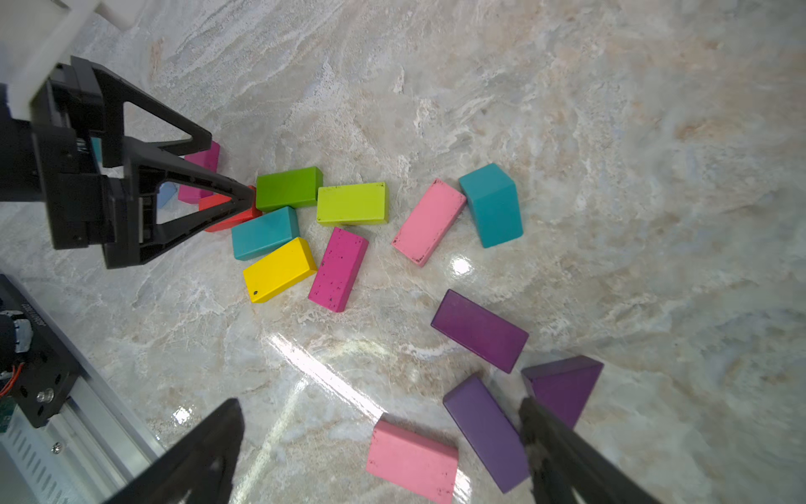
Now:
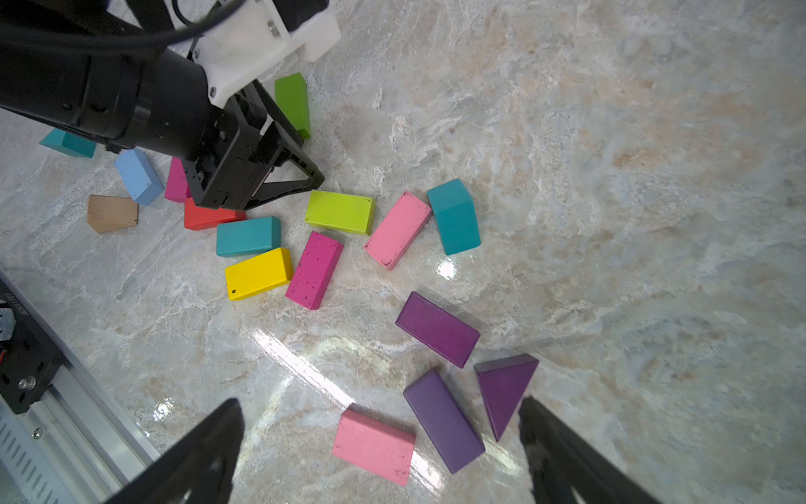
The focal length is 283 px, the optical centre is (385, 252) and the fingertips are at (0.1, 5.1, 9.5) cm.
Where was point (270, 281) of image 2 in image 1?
[291, 274]
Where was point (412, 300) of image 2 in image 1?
[449, 298]
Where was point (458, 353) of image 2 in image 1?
[504, 356]
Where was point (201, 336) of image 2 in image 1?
[220, 343]
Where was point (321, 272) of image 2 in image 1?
[346, 272]
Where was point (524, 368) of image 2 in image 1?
[585, 372]
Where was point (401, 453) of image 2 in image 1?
[444, 469]
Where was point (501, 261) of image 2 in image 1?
[547, 252]
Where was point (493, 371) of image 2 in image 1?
[549, 376]
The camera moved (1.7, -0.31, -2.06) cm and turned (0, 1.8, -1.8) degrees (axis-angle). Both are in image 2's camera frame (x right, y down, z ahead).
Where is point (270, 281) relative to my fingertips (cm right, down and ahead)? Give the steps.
Match in image 1: (291, 274)
Lens distortion: small
With the camera's turn undone = (291, 274) rotated by (0, -1.8, 1.8) degrees = (280, 271)
Disparity in x = 280 − 270 = 10 px
Pixels from centre = 280 − 385 = -105 px
Depth = (focal length × move right − pixels from centre × move ahead) / disparity = (283 × 1.7 − (-105) × (-2.06)) / 10 = (481.1 − 216.3) / 10 = 264.8 / 10 = 26.5 cm
Right of the camera ≈ -10.7 cm
Down from the camera ≈ 2.5 cm
From the fingertips = (right, down, depth) − fingertips = (-10.7, 2.5, 26.5) − (0.1, 5.1, 9.5) = (-10.8, -2.6, 17.0) cm
Between the fingers? no
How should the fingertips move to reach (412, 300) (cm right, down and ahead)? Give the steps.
Match in image 1: (449, 298)
Lens distortion: small
With the camera's turn undone = (449, 298) rotated by (0, -1.8, 1.8) degrees = (438, 300)
Disparity in x = 438 − 412 = 26 px
Pixels from centre = 438 − 385 = 53 px
Depth = (focal length × move right − pixels from centre × move ahead) / disparity = (283 × 1.7 − 53 × (-2.06)) / 26 = (481.1 − (-109.18)) / 26 = 590.28 / 26 = 22.7 cm
Right of the camera ≈ 2.2 cm
Down from the camera ≈ 3.6 cm
From the fingertips = (right, down, depth) − fingertips = (2.2, 3.6, 22.7) − (0.1, 5.1, 9.5) = (2.1, -1.5, 13.2) cm
Between the fingers? no
